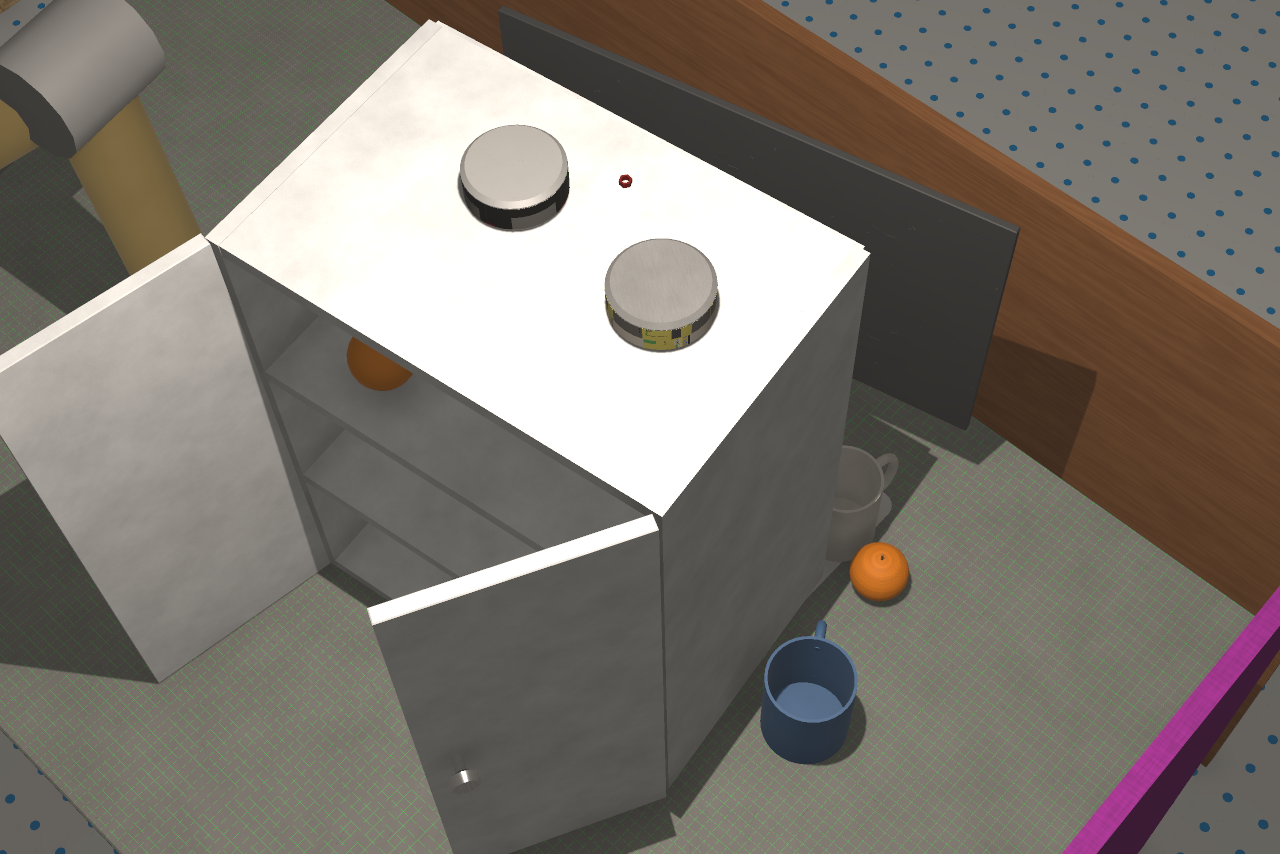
> Pick the nearer of the mug at pixel <808, 693> and the spot at <1111, 426>.
The mug at pixel <808, 693>.
> the spot at <891, 320> or the spot at <680, 365> nearer to camera
The spot at <680, 365>.
> From the camera, how far is the can at pixel <515, 177>?
1.39 meters.
> How far does the spot at <658, 546> lie from the point of view of this shot?
1.28 meters.
> How much distance separates the camera from the spot at <1035, 545>?
1.88 meters.
> Which sits closer to the camera, the spot at <582, 267> or the spot at <404, 561>, in this frame?
The spot at <582, 267>.
> So how far is the mug at pixel <808, 693> from the spot at <404, 561>?
0.44 meters.
